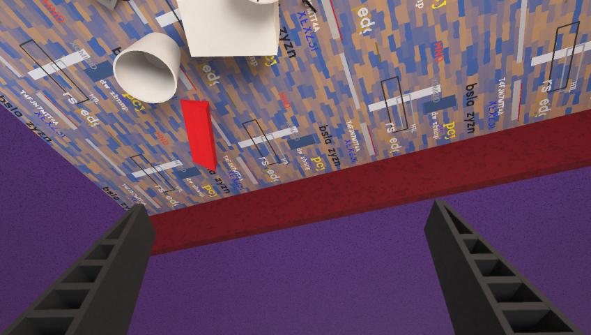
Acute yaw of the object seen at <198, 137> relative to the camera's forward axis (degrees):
2
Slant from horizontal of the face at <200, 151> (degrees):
26
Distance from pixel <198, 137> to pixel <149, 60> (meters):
0.164
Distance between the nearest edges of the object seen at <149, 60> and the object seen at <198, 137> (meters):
0.060
